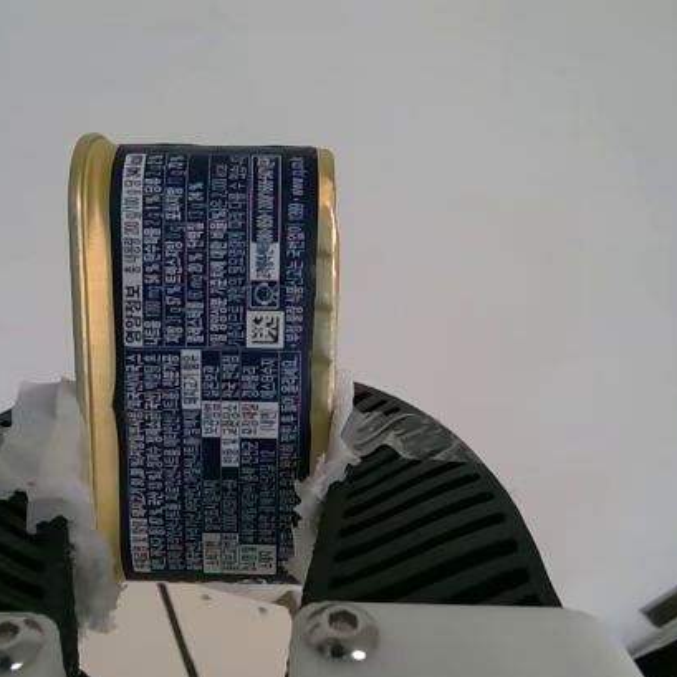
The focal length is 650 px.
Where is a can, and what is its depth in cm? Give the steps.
Location: (216, 330)
Endpoints: (202, 146), (221, 579)
Apparent size = sqrt((221 - 202)^2 + (579 - 146)^2) = 433 px
True size ≈ 7.7 cm
Distance = focal length * true size / apparent size = 650 * 7.7 / 433 = 11.6 cm
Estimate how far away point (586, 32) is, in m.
0.556
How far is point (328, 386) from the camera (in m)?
0.113
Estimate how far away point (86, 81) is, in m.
0.445
